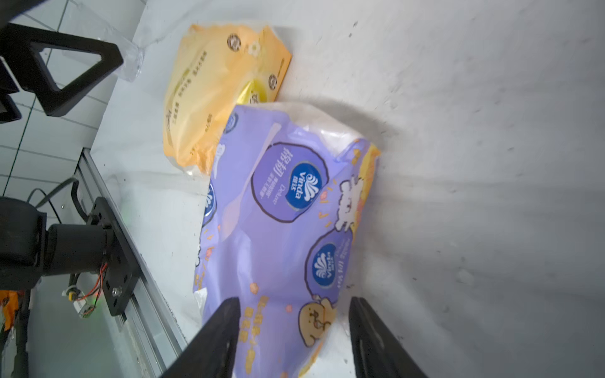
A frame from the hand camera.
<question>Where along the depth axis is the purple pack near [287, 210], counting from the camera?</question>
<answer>11.4 cm</answer>
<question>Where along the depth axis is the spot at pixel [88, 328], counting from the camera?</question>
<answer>31.4 cm</answer>
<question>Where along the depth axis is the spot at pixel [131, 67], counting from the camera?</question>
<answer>39.4 cm</answer>
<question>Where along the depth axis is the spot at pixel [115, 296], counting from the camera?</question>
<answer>27.4 cm</answer>
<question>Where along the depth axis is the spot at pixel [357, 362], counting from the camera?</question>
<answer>8.9 cm</answer>
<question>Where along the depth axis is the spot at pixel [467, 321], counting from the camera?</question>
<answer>10.4 cm</answer>
